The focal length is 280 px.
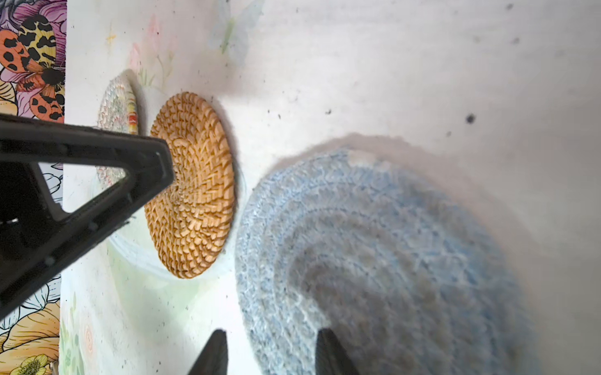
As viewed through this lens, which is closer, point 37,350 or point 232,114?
point 232,114

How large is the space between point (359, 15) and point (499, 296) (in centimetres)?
8.9

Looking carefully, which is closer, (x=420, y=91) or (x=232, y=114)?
(x=420, y=91)

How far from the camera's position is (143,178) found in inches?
3.78

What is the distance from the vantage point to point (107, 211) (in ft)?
0.296

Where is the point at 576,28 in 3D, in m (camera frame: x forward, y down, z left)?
(0.068, -0.033, -0.060)

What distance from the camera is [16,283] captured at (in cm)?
7.5

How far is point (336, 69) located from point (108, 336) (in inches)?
13.31

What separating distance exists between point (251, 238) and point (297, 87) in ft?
0.213

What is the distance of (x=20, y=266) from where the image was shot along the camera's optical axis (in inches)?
3.01

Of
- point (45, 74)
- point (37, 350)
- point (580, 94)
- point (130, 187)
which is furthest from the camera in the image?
point (37, 350)

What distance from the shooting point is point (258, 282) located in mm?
123

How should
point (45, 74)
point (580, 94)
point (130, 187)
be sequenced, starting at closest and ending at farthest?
1. point (580, 94)
2. point (130, 187)
3. point (45, 74)

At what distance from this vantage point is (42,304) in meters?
0.475

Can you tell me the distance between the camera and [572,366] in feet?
0.228

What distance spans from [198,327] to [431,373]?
13.5cm

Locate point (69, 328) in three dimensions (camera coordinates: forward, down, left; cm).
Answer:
(39.6, 20.8, 36.4)

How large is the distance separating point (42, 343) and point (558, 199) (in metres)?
0.761

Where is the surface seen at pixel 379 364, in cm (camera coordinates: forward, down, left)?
(9.0, 5.2, -2.4)

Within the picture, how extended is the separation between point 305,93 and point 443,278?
7.6 centimetres

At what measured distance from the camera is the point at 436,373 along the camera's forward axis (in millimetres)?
81

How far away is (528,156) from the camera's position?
73 mm
